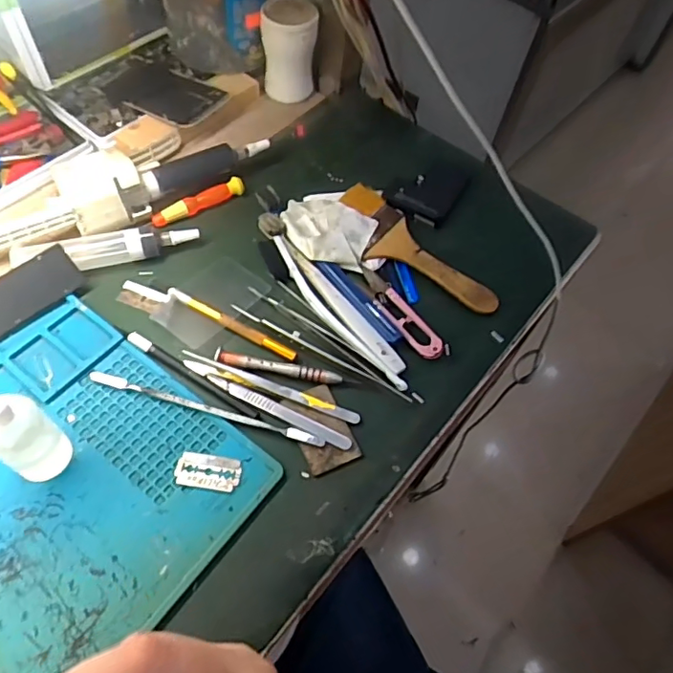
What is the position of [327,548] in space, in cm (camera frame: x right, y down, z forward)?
(-0.6, 13.3, 34.4)

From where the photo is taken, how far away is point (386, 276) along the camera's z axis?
0.459m

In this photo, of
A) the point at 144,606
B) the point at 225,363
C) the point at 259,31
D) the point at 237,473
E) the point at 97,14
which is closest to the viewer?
the point at 144,606

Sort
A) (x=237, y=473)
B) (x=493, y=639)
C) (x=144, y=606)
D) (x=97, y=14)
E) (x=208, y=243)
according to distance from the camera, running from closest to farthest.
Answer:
(x=144, y=606) → (x=237, y=473) → (x=208, y=243) → (x=97, y=14) → (x=493, y=639)

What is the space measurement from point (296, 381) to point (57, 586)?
0.636ft

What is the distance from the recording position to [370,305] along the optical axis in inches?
17.28

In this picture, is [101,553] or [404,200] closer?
[101,553]

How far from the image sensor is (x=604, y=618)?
3.408ft

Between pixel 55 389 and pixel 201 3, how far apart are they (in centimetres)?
38.2

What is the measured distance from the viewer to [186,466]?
364mm

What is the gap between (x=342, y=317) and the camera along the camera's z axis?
0.432 metres

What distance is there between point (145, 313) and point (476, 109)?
97.5 cm

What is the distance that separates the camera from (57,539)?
0.336 m

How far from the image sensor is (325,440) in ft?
1.242

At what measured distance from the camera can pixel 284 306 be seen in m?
0.438

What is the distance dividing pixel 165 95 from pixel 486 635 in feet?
3.258

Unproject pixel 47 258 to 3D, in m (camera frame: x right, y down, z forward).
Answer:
(-0.218, -0.059, 0.413)

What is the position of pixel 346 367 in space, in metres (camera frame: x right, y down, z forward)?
(0.007, 0.023, 0.408)

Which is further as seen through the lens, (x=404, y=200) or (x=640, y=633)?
(x=640, y=633)

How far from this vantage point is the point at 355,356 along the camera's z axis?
0.413 metres

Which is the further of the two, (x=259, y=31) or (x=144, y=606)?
(x=259, y=31)

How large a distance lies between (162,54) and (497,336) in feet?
1.498

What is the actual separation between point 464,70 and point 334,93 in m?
0.669
